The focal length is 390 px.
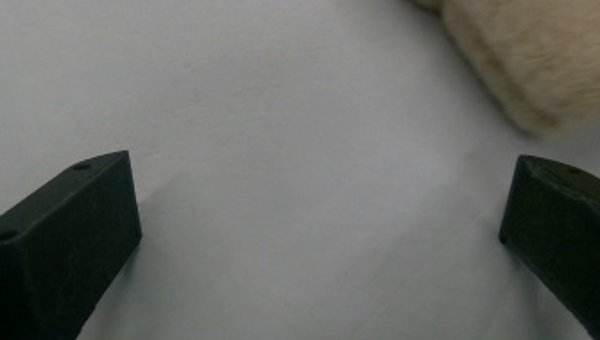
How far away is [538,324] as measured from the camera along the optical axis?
3.61 inches

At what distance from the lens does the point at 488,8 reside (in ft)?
0.342

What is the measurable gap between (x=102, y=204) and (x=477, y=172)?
0.311 ft

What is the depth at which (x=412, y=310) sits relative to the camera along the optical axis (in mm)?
92

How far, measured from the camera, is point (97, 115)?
11.2 cm

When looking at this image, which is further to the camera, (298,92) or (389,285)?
(298,92)

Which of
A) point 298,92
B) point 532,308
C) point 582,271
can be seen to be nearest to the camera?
point 582,271

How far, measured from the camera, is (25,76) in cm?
11.7

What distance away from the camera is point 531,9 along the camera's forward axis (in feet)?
0.322

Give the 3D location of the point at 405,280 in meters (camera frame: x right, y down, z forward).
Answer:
(0.026, 0.027, 0.095)

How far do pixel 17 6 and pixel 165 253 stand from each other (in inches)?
4.09

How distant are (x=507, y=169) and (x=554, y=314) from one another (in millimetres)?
39

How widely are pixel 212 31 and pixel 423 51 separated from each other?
0.069 metres

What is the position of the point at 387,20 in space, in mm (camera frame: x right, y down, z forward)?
(29, -50, 132)

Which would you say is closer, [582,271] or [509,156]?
[582,271]

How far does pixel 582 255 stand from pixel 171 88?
0.109m

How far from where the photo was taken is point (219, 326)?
0.290ft

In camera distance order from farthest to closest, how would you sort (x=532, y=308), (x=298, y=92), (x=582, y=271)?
(x=298, y=92) → (x=532, y=308) → (x=582, y=271)

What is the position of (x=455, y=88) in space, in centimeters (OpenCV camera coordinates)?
(4.8, -2.5, 12.1)

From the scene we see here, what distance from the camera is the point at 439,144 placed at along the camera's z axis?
11.3 centimetres

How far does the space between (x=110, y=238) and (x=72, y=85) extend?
0.065 m

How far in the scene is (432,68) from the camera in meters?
0.124

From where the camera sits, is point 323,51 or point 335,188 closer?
point 335,188
